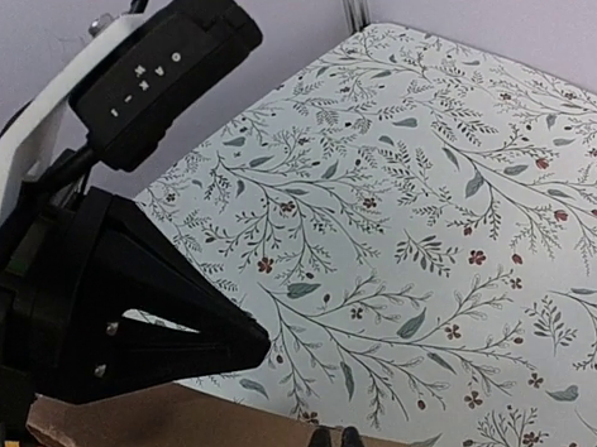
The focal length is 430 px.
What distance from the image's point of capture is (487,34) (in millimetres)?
558

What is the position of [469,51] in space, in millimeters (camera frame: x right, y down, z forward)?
(257, -263, 583)

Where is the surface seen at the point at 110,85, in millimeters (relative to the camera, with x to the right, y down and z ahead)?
(-45, -33, 94)

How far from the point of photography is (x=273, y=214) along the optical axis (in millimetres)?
475

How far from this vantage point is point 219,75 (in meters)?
0.102

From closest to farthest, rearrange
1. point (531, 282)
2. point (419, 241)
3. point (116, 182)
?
point (531, 282)
point (419, 241)
point (116, 182)

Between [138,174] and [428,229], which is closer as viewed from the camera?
[428,229]

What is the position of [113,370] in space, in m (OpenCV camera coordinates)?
(-0.067, 0.052, 0.138)

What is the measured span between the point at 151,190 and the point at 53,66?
0.684 ft

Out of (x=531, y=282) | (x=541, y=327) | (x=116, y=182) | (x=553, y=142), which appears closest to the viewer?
(x=541, y=327)

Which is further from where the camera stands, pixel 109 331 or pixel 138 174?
pixel 138 174

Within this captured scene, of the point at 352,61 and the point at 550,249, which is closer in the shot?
the point at 550,249

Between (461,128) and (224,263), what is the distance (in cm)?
31.7

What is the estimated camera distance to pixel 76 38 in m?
0.436

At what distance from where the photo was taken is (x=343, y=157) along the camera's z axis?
502 millimetres

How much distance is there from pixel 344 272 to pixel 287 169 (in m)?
0.162

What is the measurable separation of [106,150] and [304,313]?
312 millimetres

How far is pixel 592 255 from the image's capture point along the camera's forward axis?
34.4 centimetres

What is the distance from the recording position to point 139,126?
0.331 feet

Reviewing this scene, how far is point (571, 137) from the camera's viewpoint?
1.429ft

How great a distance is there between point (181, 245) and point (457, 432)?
34.5 centimetres

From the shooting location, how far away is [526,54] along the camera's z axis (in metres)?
0.527

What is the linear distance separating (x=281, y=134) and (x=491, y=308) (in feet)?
1.124
